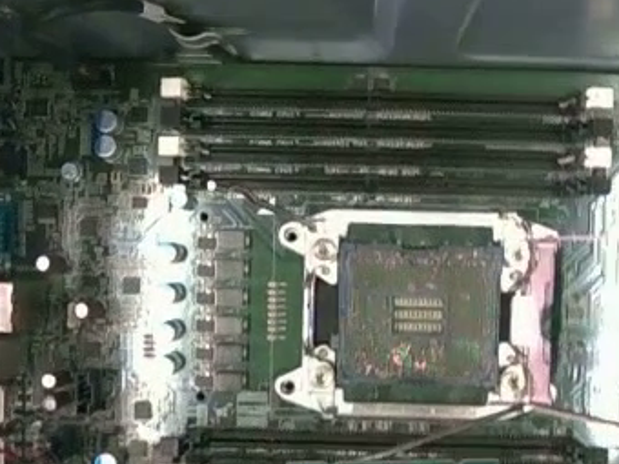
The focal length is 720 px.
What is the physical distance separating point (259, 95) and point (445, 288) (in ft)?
0.320

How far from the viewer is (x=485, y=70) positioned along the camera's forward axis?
0.863 feet

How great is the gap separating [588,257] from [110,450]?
0.629 ft

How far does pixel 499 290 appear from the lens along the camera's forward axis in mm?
258

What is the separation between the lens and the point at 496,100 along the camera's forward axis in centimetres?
26.1

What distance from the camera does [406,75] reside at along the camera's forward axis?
0.266 metres

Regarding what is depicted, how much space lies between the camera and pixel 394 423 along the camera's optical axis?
261mm

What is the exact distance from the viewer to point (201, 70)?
0.271 meters

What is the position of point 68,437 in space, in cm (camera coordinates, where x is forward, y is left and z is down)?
(26.8, 8.9, 7.6)

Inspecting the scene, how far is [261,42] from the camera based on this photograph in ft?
0.840

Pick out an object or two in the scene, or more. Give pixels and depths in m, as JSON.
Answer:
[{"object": "socket", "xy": [421, 317], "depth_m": 0.260}]

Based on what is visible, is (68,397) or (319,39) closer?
(319,39)

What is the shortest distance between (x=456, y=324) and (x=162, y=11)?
14.5 centimetres

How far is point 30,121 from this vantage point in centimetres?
27.6

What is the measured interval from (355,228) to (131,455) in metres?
0.119

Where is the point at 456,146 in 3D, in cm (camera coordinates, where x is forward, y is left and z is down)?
(26.3, -5.4, -3.1)
